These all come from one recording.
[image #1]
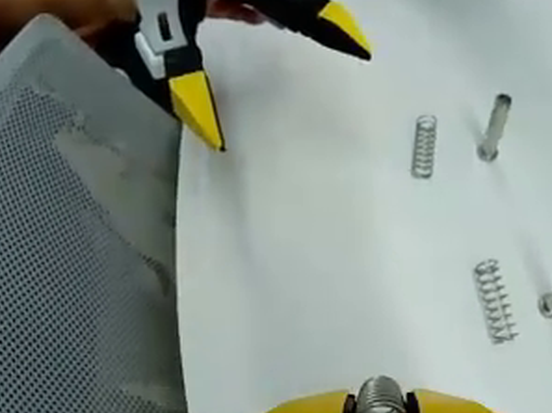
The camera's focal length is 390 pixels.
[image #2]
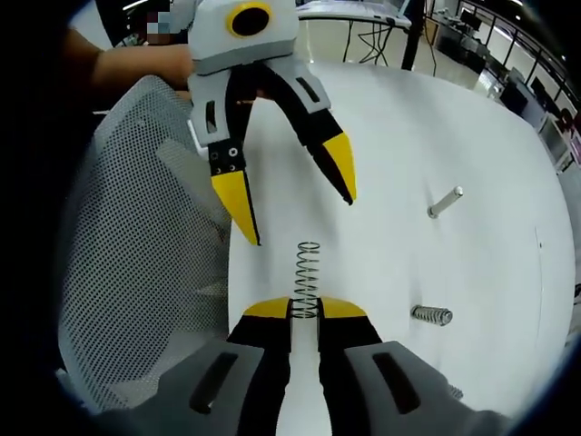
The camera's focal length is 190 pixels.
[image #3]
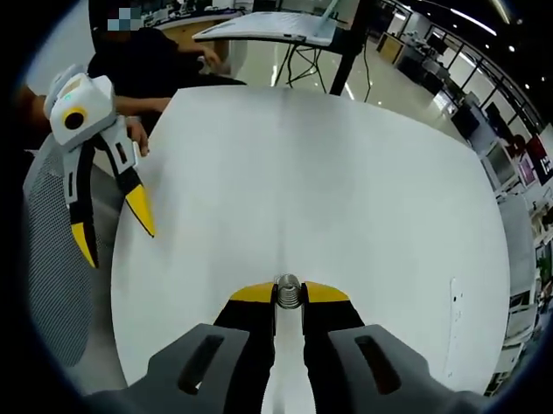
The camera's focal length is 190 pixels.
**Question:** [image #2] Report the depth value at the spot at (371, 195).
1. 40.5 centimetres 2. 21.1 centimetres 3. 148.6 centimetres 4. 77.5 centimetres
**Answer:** 2

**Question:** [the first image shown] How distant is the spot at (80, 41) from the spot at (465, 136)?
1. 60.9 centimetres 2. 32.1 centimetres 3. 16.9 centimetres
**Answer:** 2

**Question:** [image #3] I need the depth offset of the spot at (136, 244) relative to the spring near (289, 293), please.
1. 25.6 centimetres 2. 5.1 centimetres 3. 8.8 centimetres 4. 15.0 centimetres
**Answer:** 3

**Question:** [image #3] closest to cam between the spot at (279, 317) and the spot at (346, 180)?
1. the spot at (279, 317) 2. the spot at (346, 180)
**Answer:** 1

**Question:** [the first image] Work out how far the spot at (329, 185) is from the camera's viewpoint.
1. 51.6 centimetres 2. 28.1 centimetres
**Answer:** 2

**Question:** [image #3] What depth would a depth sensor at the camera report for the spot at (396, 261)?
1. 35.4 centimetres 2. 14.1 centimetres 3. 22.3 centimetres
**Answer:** 3

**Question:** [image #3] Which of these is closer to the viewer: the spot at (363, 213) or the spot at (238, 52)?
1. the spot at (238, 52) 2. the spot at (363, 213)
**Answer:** 2

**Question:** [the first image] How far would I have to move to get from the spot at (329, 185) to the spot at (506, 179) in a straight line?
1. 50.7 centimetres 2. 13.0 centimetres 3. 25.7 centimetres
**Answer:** 2

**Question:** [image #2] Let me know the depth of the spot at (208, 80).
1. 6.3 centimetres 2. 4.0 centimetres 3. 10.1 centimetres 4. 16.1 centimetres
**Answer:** 3

